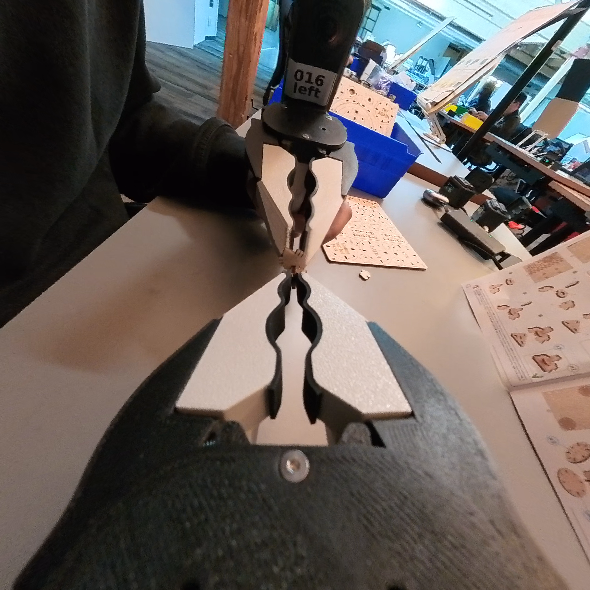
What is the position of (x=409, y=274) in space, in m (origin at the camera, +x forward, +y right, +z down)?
(0.367, 0.169, -0.030)

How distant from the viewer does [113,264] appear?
213 mm

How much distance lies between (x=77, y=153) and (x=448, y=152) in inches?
51.44

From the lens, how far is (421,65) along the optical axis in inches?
178.70

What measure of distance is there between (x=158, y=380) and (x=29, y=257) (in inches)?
7.69

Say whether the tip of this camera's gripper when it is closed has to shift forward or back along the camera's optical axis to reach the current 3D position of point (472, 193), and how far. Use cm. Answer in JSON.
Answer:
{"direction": "forward", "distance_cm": 47.6}

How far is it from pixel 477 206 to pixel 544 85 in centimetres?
675.3

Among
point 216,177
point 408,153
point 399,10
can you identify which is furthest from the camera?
point 399,10

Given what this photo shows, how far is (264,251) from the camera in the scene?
0.290 metres

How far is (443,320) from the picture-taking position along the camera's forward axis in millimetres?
323

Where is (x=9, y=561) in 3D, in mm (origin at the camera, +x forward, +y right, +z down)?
(105, -121, 114)

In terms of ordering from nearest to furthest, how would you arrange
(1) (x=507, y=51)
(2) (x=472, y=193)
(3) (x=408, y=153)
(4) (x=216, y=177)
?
(4) (x=216, y=177) → (3) (x=408, y=153) → (2) (x=472, y=193) → (1) (x=507, y=51)

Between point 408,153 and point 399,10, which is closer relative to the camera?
point 408,153

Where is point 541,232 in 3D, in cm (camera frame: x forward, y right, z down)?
(207.2, 206.2, -52.1)

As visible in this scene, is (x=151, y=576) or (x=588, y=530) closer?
(x=151, y=576)

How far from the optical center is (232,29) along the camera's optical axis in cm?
141.3

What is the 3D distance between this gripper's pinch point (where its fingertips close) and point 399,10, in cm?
703.8

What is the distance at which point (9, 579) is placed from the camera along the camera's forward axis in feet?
0.338

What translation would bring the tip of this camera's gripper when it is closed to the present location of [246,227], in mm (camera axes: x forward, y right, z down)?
(156, -60, -70)

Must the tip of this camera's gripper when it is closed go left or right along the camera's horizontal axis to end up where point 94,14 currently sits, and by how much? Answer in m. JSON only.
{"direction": "left", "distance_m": 0.144}

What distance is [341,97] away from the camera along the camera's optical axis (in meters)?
0.546

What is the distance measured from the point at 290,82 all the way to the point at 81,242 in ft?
0.739

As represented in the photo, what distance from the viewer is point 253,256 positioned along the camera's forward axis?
0.913ft

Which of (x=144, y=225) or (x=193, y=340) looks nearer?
(x=193, y=340)

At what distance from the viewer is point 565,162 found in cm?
417.4

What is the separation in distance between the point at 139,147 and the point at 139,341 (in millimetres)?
233

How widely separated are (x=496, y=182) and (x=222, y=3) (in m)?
5.950
